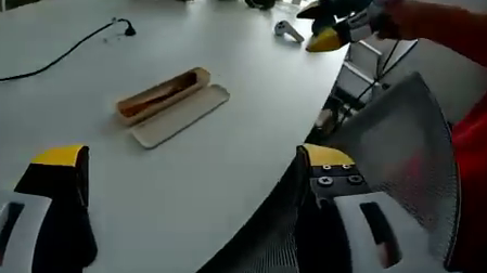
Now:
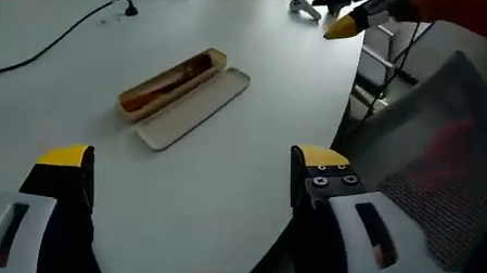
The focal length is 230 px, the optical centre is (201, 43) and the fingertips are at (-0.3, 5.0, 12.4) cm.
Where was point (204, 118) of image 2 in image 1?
[188, 124]
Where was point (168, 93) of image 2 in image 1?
[159, 103]
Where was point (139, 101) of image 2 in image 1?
[135, 108]
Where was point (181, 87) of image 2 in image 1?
[170, 98]
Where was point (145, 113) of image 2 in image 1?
[140, 118]
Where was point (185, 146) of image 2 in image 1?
[172, 146]
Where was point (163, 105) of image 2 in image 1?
[153, 113]
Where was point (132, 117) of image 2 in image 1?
[129, 121]
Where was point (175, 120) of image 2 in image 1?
[163, 125]
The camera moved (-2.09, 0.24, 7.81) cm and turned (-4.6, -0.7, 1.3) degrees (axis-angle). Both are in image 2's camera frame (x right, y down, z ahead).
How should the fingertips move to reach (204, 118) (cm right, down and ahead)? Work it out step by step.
Same point in image 1: (188, 124)
Lens distortion: too large to triangulate
Estimated depth: about 36.1 cm
Right of the camera: about 0.5 cm
Down from the camera: about 12.3 cm
Offset = (right, down, depth) - fingertips = (0.5, 12.3, 36.1) - (-0.3, 5.0, 12.4) = (0.8, 7.3, 23.7) cm
Between the fingers? no
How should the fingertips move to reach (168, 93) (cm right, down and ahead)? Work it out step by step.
Same point in image 1: (159, 103)
Lens distortion: small
With the camera's turn undone = (159, 103) rotated by (4.6, 0.7, -1.3) degrees = (164, 84)
Disparity in y = 84 - 93 = -9 px, too small to triangulate
Estimated depth: about 37.3 cm
Right of the camera: about -5.5 cm
Down from the camera: about 8.3 cm
Offset = (right, down, depth) - fingertips = (-5.5, 8.3, 37.3) - (-0.3, 5.0, 12.4) = (-5.2, 3.3, 24.9) cm
Between the fingers? no
